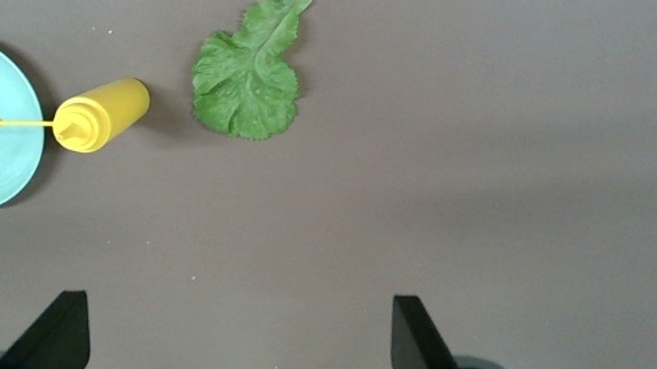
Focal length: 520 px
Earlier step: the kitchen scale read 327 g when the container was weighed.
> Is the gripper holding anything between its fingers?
No, nothing is between them.
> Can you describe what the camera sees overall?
The camera looks at a plain grey surface with a yellow squeeze bottle, a green leaf and part of a light blue round item near the top and left. Two dark gripper fingers show along the bottom edge. Much of the surface is empty apart from a few tiny pale specks.
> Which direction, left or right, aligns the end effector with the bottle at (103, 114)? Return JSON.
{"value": "left"}
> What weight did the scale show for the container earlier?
The scale showed 327 g.
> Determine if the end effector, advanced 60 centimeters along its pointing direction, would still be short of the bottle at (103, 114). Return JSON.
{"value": false}
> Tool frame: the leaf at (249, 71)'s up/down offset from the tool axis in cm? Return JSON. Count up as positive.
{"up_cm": 6.4}
